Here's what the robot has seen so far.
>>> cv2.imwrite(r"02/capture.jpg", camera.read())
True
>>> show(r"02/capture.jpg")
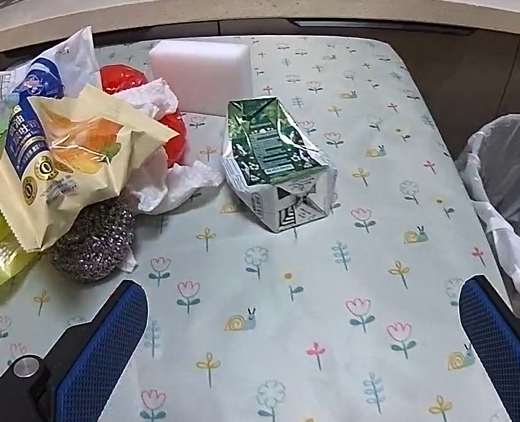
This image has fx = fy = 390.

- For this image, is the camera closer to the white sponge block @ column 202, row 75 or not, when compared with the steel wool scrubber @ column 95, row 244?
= No.
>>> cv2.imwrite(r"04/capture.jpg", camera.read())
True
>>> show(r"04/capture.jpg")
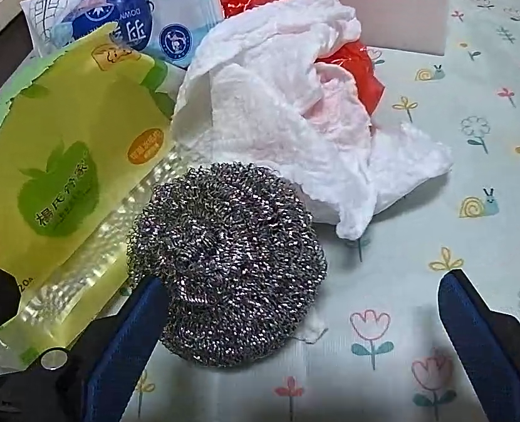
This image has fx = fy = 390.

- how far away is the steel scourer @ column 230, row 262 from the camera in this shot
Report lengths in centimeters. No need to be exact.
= 12
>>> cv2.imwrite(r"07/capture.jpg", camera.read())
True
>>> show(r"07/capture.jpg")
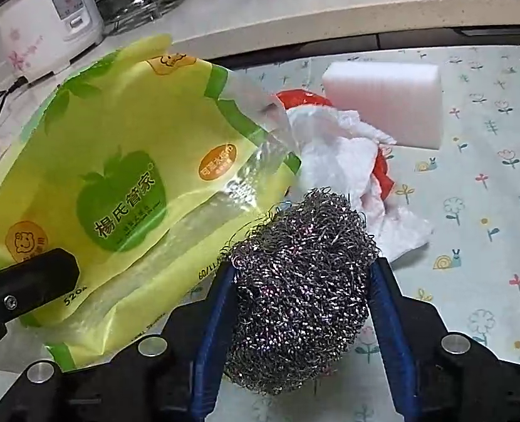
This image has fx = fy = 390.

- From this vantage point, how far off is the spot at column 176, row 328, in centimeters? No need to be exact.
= 9
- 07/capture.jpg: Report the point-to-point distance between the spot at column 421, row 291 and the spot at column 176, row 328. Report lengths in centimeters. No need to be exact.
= 18
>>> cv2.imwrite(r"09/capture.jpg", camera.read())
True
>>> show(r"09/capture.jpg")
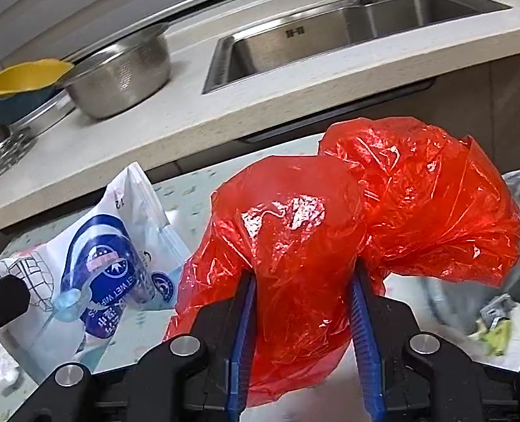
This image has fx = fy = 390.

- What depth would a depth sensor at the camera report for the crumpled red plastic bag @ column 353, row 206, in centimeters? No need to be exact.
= 12
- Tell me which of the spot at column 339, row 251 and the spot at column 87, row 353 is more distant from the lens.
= spot at column 87, row 353
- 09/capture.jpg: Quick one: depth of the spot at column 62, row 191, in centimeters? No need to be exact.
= 58
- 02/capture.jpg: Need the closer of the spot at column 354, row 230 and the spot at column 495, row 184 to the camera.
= spot at column 354, row 230
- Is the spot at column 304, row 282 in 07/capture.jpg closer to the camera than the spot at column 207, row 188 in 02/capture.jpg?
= Yes.
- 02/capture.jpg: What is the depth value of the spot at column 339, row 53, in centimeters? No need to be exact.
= 47
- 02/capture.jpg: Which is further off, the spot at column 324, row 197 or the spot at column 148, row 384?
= spot at column 324, row 197
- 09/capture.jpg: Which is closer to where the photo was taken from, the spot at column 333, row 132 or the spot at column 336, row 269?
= spot at column 336, row 269
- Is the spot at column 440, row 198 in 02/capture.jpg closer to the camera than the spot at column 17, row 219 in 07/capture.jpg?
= No.
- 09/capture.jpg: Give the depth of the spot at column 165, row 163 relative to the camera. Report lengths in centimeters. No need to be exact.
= 56
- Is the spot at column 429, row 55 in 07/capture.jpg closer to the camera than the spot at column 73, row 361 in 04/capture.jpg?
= No.
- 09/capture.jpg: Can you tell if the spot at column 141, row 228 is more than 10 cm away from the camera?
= Yes.
